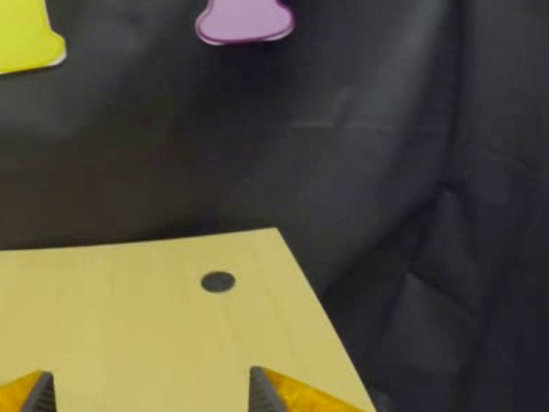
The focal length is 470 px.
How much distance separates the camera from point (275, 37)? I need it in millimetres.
684 millimetres or so.

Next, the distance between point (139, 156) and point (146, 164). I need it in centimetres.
roughly 2.1 centimetres

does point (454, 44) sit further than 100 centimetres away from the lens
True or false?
false

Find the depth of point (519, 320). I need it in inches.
Approximately 32.1 inches.

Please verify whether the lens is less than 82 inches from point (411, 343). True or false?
true

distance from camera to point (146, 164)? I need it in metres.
Point (146, 164) sits about 0.730 metres away.

